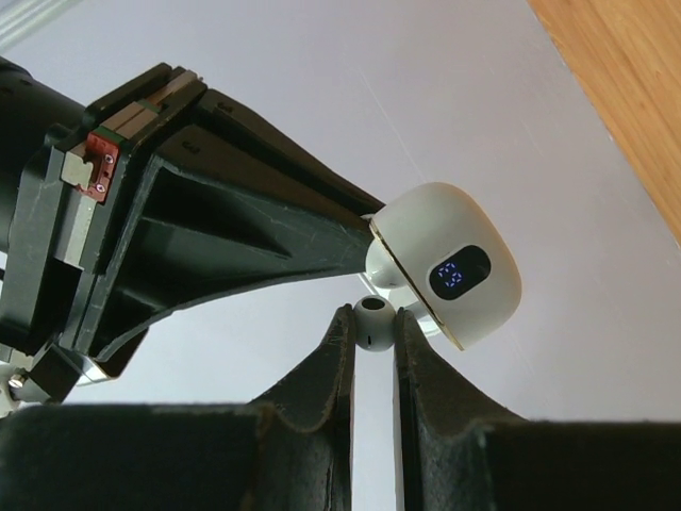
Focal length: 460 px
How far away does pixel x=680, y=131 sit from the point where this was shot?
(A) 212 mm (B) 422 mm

(B) 422 mm

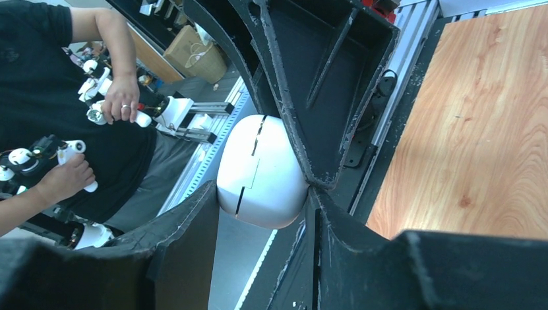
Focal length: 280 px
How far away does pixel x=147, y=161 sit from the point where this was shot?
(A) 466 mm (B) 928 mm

(B) 928 mm

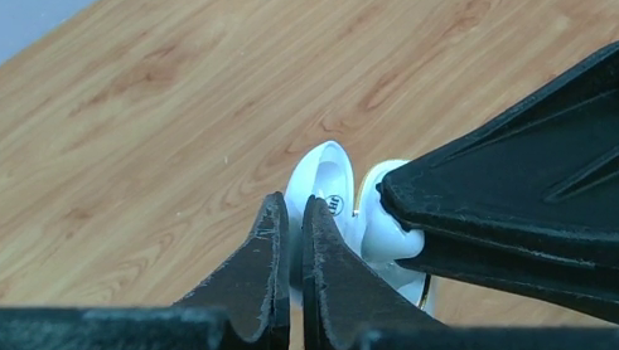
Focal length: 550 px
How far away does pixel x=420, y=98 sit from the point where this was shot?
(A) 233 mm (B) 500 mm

(B) 500 mm

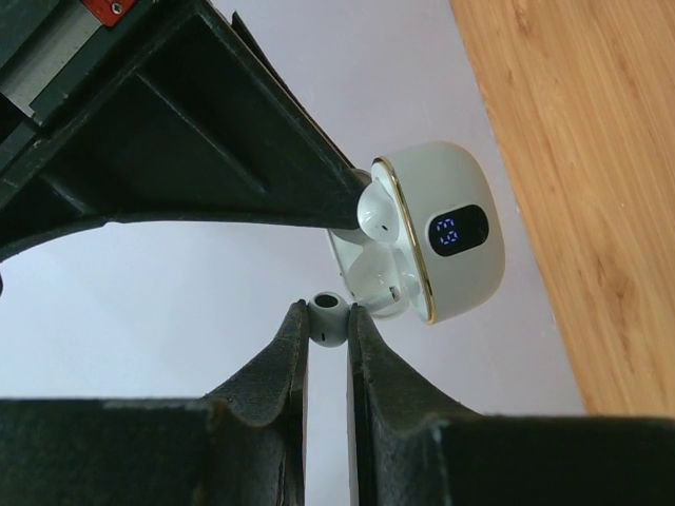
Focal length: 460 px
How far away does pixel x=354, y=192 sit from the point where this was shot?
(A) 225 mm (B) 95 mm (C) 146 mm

(C) 146 mm

